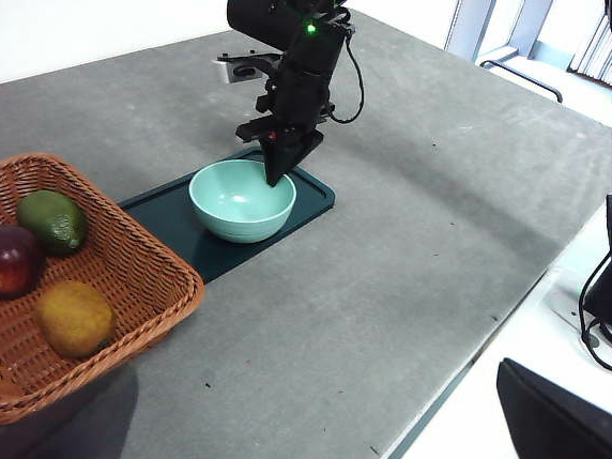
**Would moving the gripper 6 inches in its pointing direction leave it still before the wicker basket near (153, 289)? Write 1 for yes and 0 for no.**
1

**Could you work out how far sideways the hand must move to line up with the wicker basket near (153, 289), in inches? Tell me briefly.**
6.4 inches left, roughly.

